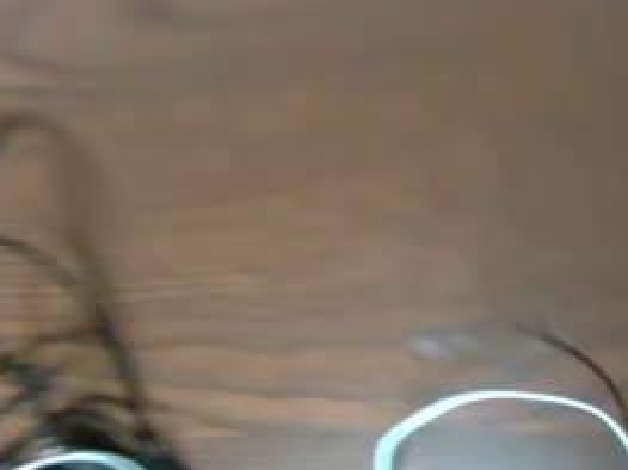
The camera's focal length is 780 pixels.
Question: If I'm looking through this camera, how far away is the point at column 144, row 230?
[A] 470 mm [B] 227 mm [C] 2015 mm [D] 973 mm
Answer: [A]

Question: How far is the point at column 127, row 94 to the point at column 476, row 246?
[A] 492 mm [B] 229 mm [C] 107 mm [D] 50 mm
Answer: [B]

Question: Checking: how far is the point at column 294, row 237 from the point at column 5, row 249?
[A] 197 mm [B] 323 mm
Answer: [A]

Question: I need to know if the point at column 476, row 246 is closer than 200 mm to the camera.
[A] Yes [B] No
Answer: [B]

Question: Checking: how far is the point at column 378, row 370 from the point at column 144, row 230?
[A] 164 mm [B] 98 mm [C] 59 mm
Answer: [A]

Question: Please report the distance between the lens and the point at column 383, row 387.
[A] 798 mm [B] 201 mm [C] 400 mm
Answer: [C]

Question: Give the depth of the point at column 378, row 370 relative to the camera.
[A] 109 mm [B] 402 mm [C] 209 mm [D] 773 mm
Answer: [B]

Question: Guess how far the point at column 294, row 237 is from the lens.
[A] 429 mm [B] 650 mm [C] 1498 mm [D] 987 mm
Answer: [A]

